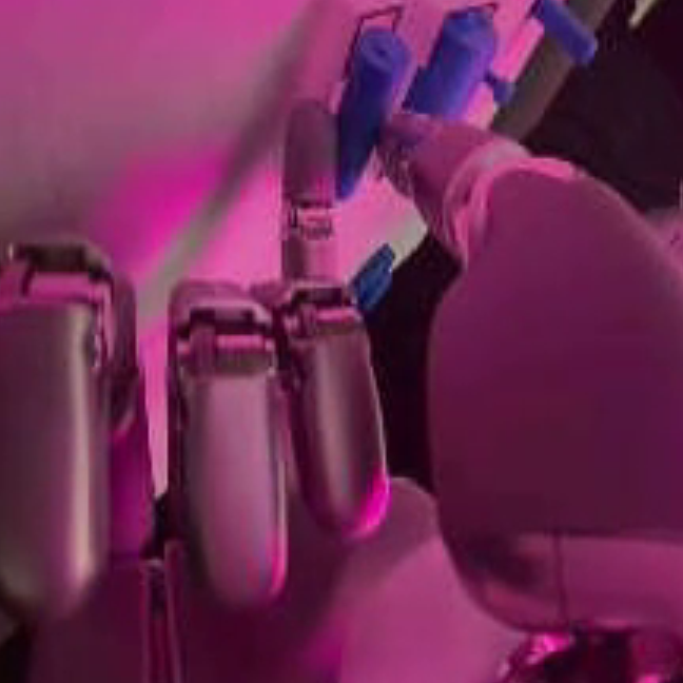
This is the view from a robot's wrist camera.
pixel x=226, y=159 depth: 12 centimetres.
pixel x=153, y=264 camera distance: 12 centimetres.
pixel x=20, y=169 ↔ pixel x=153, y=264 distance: 6 centimetres.
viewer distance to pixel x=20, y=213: 8 centimetres.
